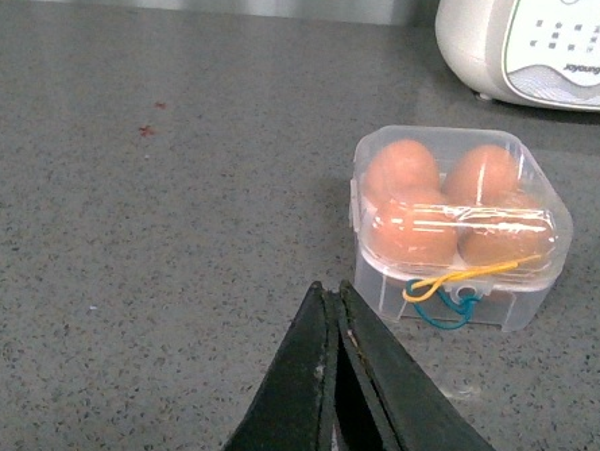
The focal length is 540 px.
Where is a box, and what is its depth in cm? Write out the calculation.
Position in the image: (461, 226)
Endpoints: (353, 223), (572, 234)
Size in the image = sqrt((572 - 353)^2 + (234 - 223)^2) = 219 px
Real size ≈ 10.2 cm
Distance from the camera = focal length * real size / size in the image = 540 * 10.2 / 219 = 25.2 cm
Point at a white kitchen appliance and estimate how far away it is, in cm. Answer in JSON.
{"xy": [573, 4], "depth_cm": 41.4}
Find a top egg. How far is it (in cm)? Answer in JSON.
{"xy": [402, 166], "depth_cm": 29.0}
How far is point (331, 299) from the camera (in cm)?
9.2
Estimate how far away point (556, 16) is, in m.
0.42
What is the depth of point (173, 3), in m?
0.72
